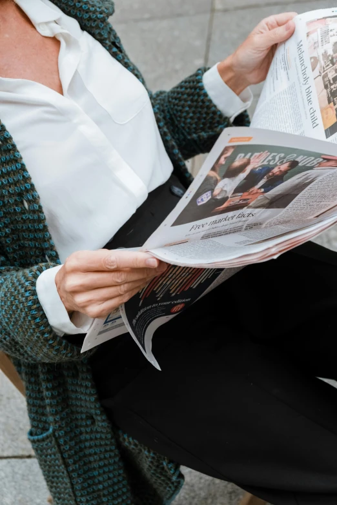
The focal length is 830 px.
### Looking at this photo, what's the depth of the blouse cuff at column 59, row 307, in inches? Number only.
36.1

